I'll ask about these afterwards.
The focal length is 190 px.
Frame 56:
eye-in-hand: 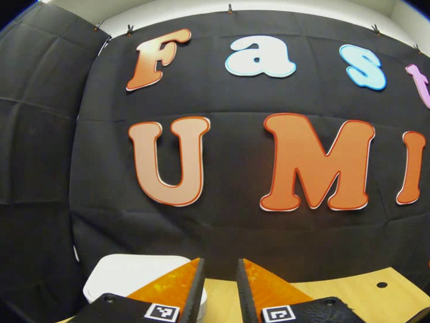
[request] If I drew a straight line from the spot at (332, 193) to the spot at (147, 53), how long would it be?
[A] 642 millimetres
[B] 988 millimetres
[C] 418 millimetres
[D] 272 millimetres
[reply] [B]
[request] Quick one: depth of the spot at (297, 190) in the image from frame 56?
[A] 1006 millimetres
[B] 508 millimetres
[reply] [B]
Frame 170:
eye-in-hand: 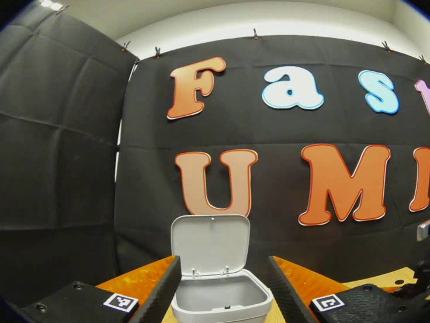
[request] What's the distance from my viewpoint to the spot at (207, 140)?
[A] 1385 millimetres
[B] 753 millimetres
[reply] [B]
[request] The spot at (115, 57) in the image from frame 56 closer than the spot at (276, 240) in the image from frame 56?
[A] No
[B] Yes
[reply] [A]
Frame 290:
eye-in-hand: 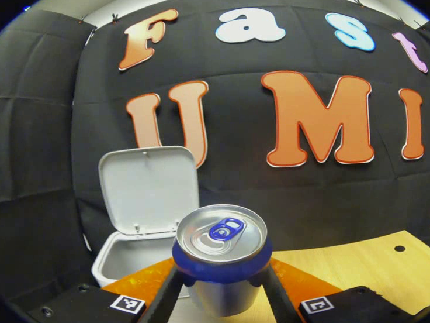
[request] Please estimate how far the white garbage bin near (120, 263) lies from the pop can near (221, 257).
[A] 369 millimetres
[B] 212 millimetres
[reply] [A]
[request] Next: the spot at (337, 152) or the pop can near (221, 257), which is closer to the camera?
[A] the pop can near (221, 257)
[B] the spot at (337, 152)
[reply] [A]
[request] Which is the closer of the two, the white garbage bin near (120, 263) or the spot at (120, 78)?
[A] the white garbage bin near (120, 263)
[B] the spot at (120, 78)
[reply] [A]
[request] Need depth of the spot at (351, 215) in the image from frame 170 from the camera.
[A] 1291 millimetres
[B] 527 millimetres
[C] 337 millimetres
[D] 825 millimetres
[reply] [B]
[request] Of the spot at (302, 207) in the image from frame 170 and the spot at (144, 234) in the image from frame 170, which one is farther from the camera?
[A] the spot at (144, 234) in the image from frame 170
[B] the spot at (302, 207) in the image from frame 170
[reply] [A]
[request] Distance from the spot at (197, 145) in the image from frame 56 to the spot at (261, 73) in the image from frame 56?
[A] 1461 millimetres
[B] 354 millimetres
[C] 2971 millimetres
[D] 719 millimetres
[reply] [B]
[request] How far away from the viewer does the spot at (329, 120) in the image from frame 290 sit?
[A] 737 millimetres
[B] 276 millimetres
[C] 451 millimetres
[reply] [C]
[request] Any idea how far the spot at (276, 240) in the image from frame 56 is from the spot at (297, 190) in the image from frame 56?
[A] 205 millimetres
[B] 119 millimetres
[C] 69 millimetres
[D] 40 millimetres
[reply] [A]
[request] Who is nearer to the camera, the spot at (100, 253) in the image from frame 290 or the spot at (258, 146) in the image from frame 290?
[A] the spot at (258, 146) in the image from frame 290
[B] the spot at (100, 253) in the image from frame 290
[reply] [B]
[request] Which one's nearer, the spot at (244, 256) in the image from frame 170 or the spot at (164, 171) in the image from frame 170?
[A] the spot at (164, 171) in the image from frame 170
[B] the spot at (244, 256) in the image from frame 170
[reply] [B]
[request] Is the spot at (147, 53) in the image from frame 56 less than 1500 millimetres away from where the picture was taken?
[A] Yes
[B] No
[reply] [A]
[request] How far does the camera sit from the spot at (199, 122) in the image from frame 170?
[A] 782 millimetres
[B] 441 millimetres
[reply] [A]
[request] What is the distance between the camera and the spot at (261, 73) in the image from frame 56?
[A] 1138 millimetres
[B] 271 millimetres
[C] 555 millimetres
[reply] [C]
